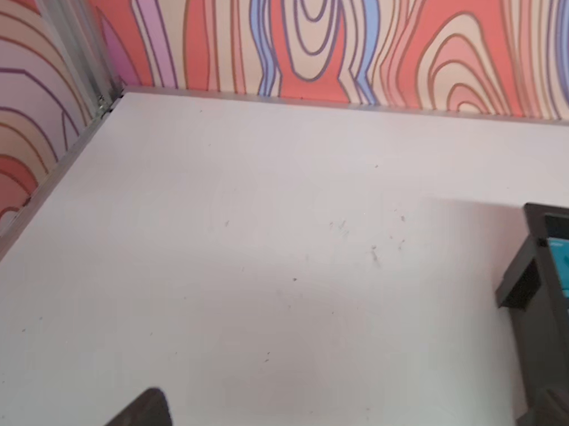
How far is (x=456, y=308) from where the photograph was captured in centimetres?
28.6

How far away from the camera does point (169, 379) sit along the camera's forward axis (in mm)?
280

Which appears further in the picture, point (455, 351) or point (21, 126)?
point (21, 126)

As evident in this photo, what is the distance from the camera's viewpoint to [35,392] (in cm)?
28.6

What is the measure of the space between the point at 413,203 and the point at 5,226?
0.414m

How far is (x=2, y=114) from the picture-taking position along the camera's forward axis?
1.395 feet

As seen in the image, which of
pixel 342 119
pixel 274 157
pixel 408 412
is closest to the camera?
pixel 408 412

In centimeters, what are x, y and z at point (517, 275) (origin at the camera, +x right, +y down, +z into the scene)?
(17.0, 4.3, 25.1)

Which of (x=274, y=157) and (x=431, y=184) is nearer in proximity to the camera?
(x=431, y=184)

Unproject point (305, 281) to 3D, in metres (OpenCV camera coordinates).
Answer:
(0.020, 0.053, 0.316)

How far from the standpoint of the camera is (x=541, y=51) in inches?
15.98

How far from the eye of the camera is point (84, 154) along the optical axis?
0.433 metres

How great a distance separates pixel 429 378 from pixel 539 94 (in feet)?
1.280

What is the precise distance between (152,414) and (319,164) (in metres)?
0.327

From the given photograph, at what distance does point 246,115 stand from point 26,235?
237 millimetres

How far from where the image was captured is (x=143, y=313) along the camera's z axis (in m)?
0.314

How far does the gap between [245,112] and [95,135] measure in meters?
0.162

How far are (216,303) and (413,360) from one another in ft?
0.515

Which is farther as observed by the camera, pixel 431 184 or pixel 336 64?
pixel 336 64

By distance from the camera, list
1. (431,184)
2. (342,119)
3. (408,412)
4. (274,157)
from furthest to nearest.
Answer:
1. (342,119)
2. (274,157)
3. (431,184)
4. (408,412)

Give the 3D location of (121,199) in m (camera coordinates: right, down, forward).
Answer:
(-0.149, -0.013, 0.391)

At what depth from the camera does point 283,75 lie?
0.494m

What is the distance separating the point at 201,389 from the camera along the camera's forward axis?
0.273 meters
